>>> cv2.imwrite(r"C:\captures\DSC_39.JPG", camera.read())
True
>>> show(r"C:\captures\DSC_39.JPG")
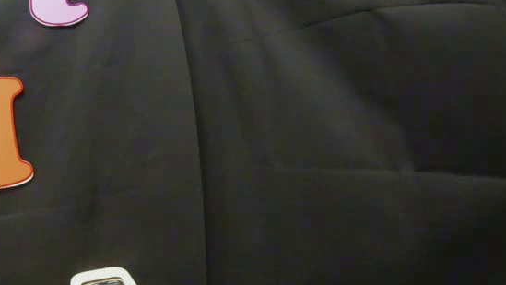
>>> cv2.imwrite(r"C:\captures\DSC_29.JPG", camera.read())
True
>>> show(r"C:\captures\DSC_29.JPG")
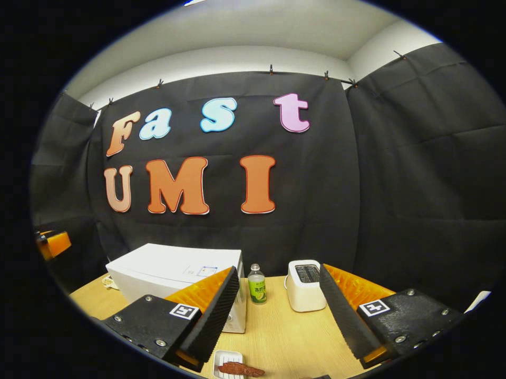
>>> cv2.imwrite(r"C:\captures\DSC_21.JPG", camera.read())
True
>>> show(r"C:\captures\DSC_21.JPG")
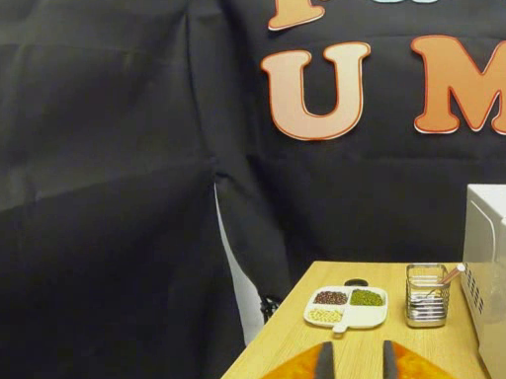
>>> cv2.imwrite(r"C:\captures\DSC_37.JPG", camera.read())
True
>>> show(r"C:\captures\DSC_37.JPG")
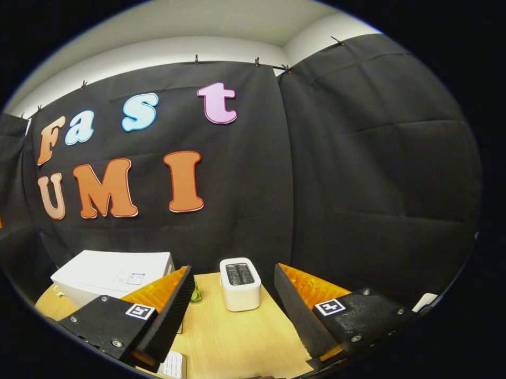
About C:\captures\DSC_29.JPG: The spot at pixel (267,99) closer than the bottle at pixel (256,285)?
no

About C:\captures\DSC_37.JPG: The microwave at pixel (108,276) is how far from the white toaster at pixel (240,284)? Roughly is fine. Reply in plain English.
In the real scene, the white toaster at pixel (240,284) and the microwave at pixel (108,276) are separated by 42cm, point to point.

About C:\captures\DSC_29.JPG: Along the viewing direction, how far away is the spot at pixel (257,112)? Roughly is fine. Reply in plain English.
The camera is separated from the spot at pixel (257,112) by 80cm.

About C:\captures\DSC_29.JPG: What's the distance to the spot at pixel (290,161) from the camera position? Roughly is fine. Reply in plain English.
Measured from the camera, the spot at pixel (290,161) is 82cm away.

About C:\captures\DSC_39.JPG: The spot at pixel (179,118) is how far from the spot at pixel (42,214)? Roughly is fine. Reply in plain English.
As the crow flies, the spot at pixel (42,214) to the spot at pixel (179,118) is 50cm.

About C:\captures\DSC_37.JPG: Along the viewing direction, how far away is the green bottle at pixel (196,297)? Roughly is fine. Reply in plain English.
By my estimate, the green bottle at pixel (196,297) is 48cm from the camera.

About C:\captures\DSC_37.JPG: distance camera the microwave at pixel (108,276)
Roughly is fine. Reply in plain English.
In camera coordinates, the microwave at pixel (108,276) has a depth of 29cm.

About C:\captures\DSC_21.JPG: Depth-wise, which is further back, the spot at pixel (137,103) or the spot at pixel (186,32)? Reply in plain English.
Of the spot at pixel (137,103) and the spot at pixel (186,32), the camera is farther from the spot at pixel (186,32).

